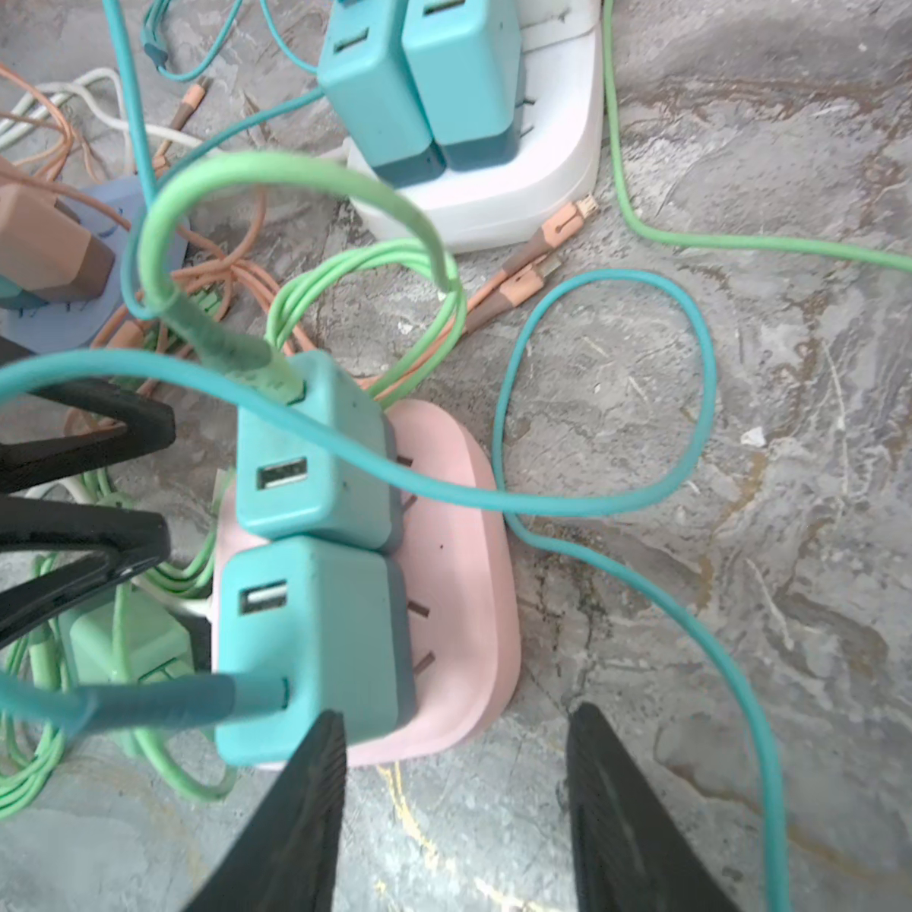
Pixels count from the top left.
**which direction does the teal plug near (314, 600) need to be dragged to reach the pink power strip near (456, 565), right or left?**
Right.

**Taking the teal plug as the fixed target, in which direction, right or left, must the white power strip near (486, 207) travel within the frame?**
Left.

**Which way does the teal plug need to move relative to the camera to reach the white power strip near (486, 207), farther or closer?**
Farther.

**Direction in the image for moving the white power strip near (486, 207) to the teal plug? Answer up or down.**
Down.

